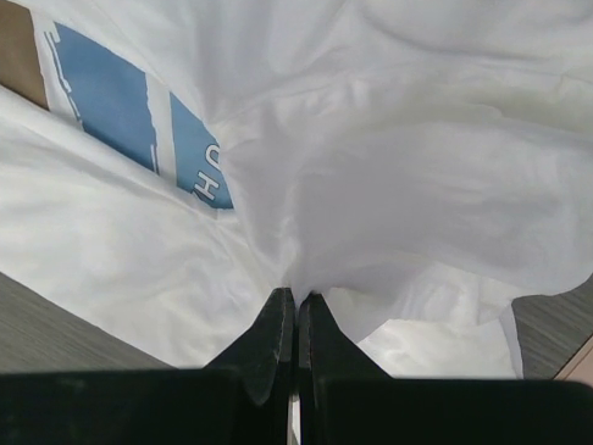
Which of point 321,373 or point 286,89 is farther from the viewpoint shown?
point 286,89

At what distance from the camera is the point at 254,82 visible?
211mm

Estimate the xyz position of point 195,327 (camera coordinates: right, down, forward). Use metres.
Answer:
(-0.057, 0.060, 0.271)

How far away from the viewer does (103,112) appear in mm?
243

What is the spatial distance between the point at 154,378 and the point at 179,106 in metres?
0.217

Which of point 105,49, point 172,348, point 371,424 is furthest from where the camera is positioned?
point 172,348

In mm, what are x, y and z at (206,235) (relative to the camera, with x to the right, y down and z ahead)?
(-46, 7, 246)

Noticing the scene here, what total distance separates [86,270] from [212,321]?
77 mm

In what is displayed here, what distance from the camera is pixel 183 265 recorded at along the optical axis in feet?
0.843

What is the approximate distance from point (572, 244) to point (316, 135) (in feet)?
0.368

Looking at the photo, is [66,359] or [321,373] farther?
[66,359]

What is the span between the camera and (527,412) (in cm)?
3.2

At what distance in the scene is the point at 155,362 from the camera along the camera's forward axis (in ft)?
0.942

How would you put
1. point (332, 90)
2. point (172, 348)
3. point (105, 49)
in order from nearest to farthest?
point (332, 90), point (105, 49), point (172, 348)

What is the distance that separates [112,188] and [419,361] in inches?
7.17

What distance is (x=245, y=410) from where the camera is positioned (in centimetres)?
4.1

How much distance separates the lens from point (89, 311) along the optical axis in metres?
0.277

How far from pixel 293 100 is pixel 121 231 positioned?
119 millimetres

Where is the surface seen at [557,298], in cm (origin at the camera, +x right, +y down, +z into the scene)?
(13.2, 3.8, 23.6)

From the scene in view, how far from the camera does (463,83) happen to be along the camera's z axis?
0.200 m

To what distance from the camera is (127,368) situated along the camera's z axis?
292mm

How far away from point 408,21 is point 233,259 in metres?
0.136

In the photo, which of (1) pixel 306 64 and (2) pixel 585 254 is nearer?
(2) pixel 585 254
